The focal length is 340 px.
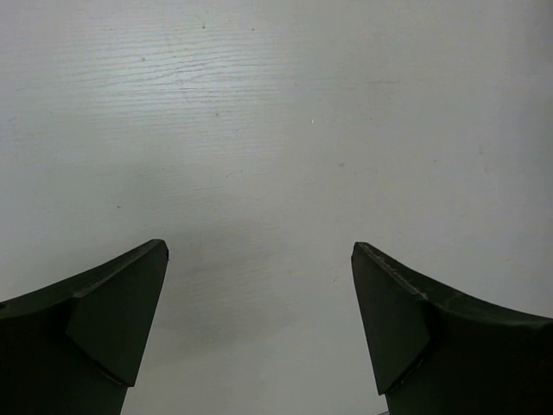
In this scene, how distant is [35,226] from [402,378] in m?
0.29

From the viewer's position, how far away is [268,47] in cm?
30.1

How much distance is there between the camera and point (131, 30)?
0.27 metres

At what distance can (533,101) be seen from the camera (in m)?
0.40

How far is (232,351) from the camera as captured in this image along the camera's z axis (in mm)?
336

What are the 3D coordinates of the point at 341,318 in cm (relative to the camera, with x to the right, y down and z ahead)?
(7.8, 11.7, 36.7)

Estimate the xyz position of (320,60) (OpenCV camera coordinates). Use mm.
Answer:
(48, -141, 317)

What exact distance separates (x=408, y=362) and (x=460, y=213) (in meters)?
0.36

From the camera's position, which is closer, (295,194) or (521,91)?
(295,194)

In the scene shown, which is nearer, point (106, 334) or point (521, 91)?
point (106, 334)

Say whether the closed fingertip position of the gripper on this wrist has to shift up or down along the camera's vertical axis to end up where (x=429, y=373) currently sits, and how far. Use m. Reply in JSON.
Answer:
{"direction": "down", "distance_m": 0.020}

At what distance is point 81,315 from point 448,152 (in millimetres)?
389

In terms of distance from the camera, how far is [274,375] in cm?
35.4

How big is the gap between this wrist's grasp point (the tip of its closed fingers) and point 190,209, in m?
0.17

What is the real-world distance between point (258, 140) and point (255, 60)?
0.07 m

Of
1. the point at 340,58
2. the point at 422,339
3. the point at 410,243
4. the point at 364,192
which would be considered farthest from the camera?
the point at 410,243

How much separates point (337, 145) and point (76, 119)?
23.1 cm

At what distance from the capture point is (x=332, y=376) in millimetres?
375

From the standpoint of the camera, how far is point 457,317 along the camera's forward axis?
6.7cm

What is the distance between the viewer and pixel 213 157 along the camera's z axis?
303mm

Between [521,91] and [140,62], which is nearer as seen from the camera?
[140,62]

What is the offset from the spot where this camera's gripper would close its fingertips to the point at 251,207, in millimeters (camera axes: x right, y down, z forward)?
(-12, -19, 170)

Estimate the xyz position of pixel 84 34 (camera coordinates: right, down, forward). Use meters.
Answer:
(-0.144, -0.137, 0.260)

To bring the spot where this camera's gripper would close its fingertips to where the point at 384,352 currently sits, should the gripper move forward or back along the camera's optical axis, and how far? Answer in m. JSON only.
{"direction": "back", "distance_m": 0.043}

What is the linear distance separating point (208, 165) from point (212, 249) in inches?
3.03

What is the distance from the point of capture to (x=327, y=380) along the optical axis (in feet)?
1.23

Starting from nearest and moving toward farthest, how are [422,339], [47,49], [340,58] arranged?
[422,339] < [47,49] < [340,58]
